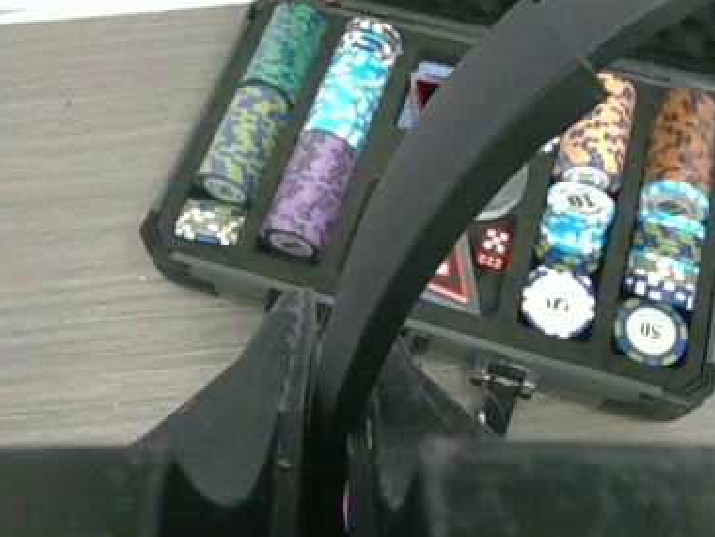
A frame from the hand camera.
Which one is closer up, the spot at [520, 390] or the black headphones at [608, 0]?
The black headphones at [608, 0] is nearer the lens.
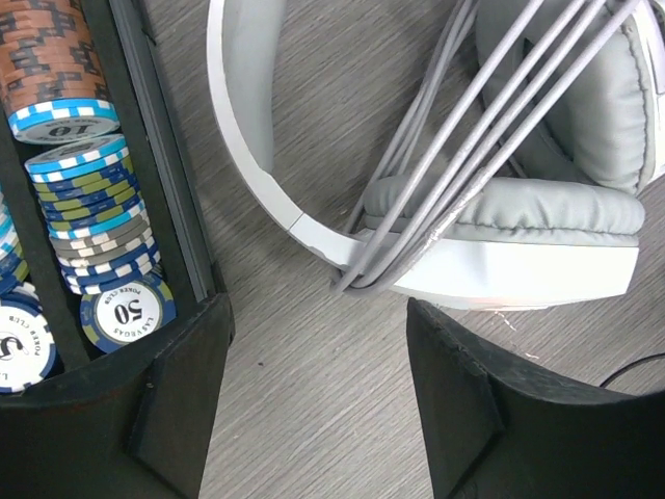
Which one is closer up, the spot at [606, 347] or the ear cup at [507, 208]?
The ear cup at [507, 208] is nearer the lens.
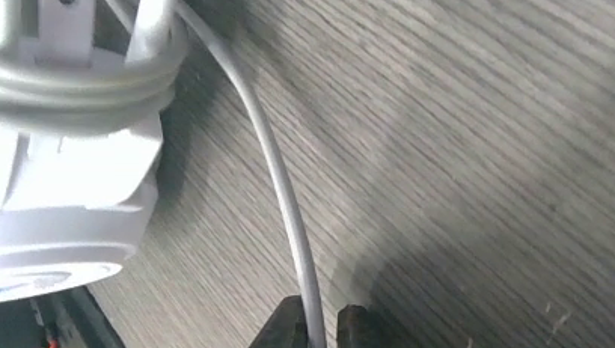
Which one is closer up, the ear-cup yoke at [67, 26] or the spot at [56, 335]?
The ear-cup yoke at [67, 26] is nearer the lens.
